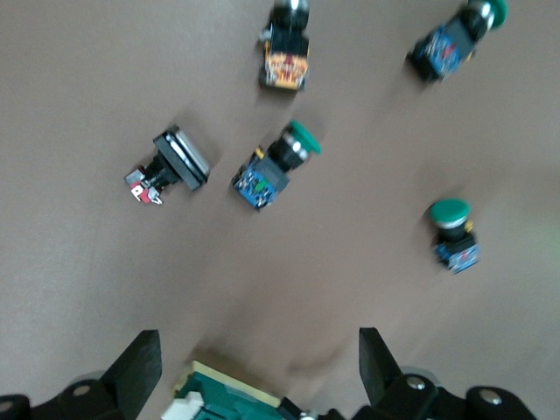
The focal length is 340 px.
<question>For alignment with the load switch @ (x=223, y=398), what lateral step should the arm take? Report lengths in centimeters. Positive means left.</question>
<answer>+4.6</answer>
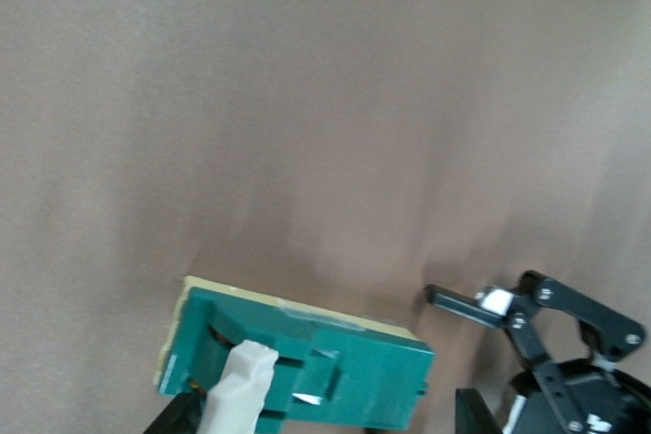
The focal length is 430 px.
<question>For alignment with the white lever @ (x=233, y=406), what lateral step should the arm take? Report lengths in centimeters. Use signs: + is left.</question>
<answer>+2.6</answer>
